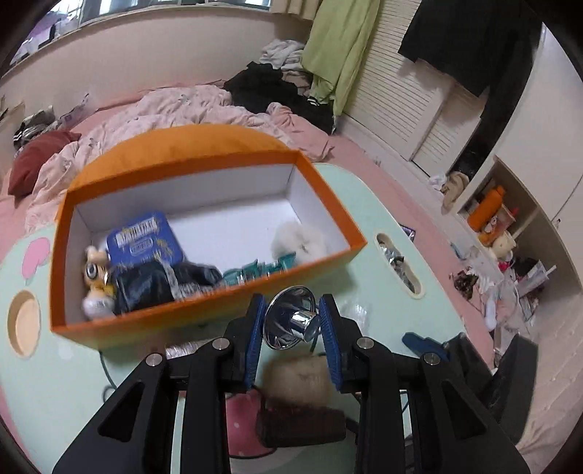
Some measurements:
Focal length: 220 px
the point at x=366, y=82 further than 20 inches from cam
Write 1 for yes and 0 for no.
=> 1
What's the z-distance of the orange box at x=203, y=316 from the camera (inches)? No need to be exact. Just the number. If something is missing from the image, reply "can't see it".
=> 5
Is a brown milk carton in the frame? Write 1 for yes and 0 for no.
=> 0
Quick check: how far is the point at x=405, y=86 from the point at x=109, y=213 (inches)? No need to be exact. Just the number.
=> 43
